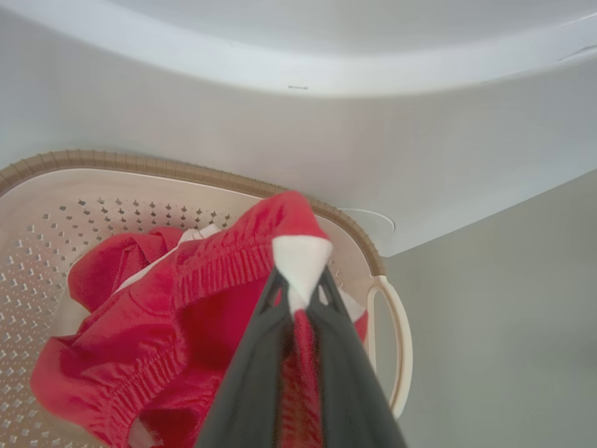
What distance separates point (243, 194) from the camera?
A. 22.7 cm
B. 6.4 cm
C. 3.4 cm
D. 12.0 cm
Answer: A. 22.7 cm
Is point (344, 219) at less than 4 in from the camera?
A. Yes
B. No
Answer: B. No
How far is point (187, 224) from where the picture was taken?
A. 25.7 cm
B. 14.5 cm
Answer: A. 25.7 cm
